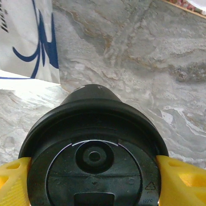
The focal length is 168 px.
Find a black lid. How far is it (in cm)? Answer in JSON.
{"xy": [94, 168], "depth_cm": 8.3}
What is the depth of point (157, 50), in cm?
37.9
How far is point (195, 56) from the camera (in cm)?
37.1
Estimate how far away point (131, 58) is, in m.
0.387
